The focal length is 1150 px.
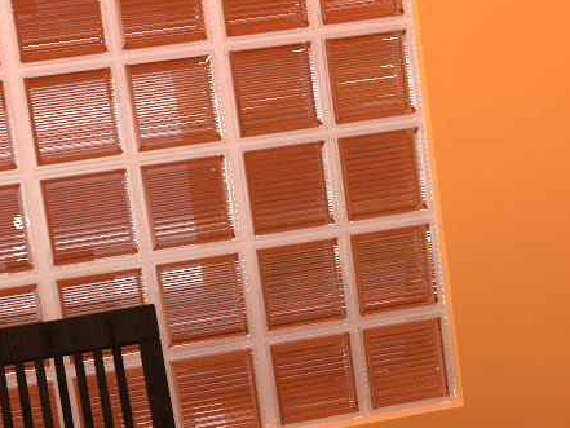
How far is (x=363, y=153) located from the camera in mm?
2103

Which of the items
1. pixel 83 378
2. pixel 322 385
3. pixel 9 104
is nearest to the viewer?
pixel 83 378

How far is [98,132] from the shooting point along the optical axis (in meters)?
2.01

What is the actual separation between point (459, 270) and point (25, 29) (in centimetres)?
89

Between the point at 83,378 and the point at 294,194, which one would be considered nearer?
the point at 83,378

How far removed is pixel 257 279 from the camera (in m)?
2.06

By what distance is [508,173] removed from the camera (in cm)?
214

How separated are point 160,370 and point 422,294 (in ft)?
2.46

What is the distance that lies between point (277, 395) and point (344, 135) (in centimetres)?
49

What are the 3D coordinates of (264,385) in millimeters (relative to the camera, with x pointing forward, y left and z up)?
(2080, 38, -314)

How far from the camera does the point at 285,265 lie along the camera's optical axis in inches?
81.9

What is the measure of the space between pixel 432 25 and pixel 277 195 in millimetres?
413

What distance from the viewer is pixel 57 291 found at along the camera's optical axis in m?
1.99

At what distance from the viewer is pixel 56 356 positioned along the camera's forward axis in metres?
1.50

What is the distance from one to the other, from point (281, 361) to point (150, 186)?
15.5 inches

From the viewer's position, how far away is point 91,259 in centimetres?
200

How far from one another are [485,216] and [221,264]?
496mm

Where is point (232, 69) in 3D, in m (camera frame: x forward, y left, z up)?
(2.05, 0.09, 0.25)

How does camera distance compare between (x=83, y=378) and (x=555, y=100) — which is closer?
(x=83, y=378)

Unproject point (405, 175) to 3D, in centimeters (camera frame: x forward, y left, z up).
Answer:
(212, -22, 7)

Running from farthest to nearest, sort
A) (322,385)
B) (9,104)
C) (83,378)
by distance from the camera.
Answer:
(322,385) → (9,104) → (83,378)

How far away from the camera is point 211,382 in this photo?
2.06 metres

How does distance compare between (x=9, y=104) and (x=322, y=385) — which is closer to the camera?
(x=9, y=104)
